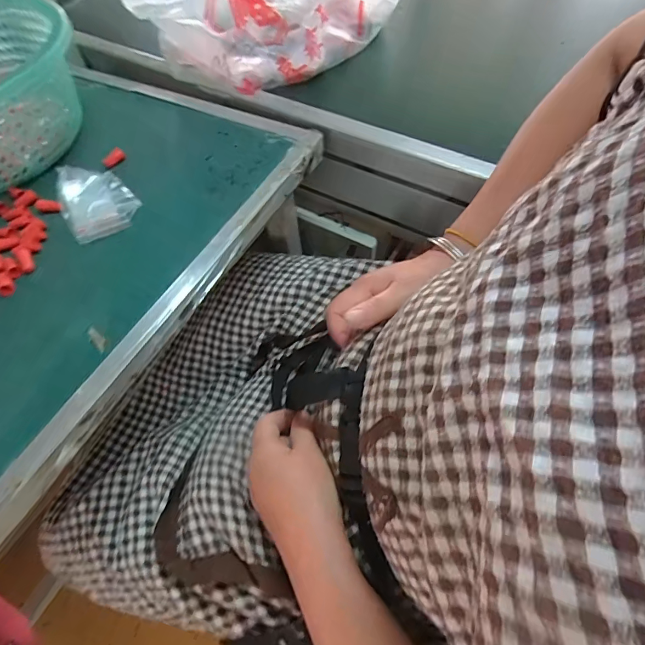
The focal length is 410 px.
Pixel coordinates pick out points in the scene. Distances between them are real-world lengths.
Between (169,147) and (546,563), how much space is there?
1.657ft

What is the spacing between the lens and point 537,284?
166 millimetres

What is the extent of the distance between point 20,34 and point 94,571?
24.49 inches

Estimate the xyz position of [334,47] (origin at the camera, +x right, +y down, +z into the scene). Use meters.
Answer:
(0.016, -0.360, 0.543)

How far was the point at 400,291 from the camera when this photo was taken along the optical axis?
33.2 cm

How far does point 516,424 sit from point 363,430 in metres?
0.14

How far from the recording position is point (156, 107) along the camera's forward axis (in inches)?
20.43

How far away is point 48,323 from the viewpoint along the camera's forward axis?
35.9 cm

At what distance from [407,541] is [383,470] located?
0.129ft

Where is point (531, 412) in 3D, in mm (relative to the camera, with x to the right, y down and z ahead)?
(72, 31, 143)

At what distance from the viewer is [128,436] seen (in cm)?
51.4

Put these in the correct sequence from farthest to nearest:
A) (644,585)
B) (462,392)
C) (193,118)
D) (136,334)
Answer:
(193,118)
(136,334)
(462,392)
(644,585)

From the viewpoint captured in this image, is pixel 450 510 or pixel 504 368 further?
pixel 450 510

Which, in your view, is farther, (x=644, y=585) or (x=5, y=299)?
(x=5, y=299)

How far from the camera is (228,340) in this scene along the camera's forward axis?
1.643ft

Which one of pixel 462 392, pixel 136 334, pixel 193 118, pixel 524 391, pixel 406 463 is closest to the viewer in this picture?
pixel 524 391

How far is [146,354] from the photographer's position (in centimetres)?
34.5

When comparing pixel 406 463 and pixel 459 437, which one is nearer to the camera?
pixel 459 437

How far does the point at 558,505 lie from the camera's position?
0.405ft

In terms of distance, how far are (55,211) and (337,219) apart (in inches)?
12.93

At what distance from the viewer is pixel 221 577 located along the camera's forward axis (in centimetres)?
32.8

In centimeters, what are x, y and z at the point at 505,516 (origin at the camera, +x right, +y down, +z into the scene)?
(6.2, 6.6, 14.1)

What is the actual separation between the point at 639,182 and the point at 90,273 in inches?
15.93
